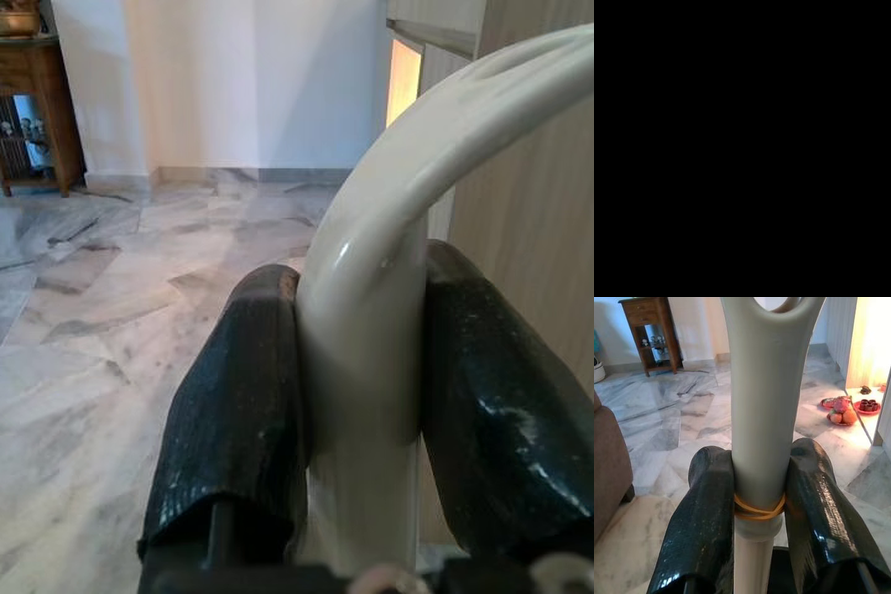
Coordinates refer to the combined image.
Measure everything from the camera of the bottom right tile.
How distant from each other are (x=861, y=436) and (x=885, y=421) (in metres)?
0.213

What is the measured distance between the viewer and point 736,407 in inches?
3.00

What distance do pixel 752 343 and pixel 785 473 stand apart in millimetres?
44

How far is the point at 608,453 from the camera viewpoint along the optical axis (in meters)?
0.930

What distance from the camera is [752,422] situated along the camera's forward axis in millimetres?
74

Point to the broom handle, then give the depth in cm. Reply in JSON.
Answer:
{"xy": [766, 409], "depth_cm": 7.1}

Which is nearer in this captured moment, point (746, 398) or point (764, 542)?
point (746, 398)

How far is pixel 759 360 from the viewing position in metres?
0.065

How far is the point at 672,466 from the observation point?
1337 mm

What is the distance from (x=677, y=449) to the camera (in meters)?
1.454

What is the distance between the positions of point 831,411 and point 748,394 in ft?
4.957

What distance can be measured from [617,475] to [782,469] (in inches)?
41.26

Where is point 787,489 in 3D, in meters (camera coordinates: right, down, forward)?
(0.015, 0.015, 0.086)

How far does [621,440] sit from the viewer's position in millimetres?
1005

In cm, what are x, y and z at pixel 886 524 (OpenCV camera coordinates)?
(52.8, 28.8, 92.0)

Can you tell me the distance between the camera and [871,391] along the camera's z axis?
5.576 ft

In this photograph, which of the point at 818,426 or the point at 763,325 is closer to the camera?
the point at 763,325

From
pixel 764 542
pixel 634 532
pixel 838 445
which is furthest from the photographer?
pixel 838 445
